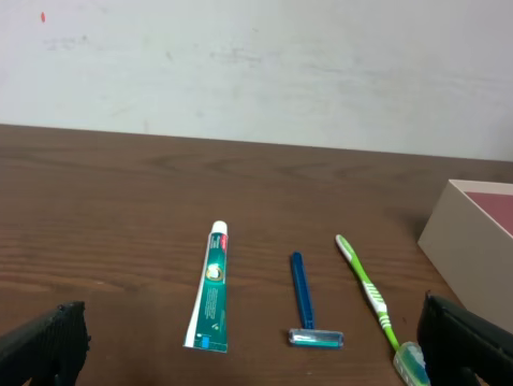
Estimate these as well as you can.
Relative to the gripper, how far over to the left or right is the green toothbrush? 125 millimeters to the right
Looking down the gripper's axis, how far ahead of the tips is the green toothbrush? Around 109 millimeters
Operator here: in the gripper camera, should I jog up or down to aim at the green toothbrush? Down
